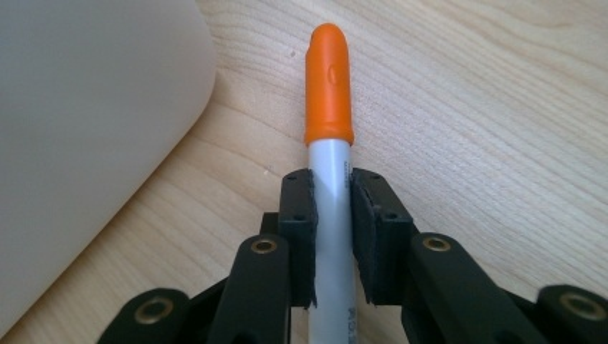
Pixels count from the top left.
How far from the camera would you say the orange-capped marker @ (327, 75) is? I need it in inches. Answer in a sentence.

The orange-capped marker @ (327, 75) sits 3.8 in from the camera.

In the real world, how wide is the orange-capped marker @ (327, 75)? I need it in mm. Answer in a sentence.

The orange-capped marker @ (327, 75) has a width of 13 mm.

